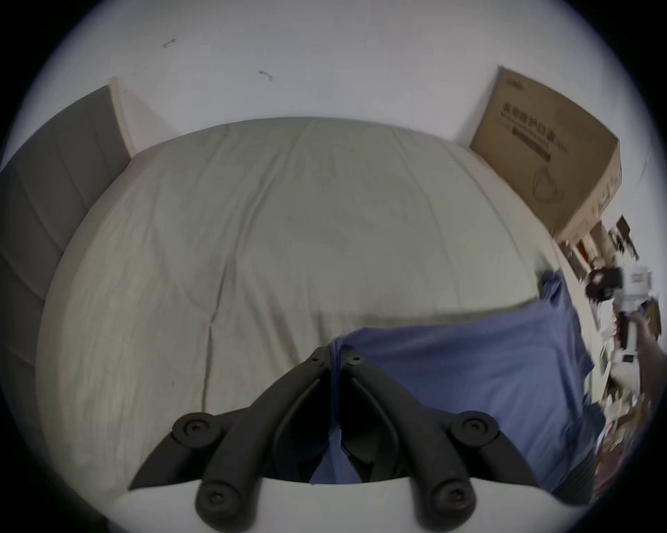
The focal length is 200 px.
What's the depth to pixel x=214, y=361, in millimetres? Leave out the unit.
141
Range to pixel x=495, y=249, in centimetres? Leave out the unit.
27.2
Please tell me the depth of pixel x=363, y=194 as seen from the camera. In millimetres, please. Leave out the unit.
295
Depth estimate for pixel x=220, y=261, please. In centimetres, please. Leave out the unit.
19.9
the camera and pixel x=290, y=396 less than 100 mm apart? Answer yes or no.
Yes.
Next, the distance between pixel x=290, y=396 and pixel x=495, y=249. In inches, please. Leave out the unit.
14.8
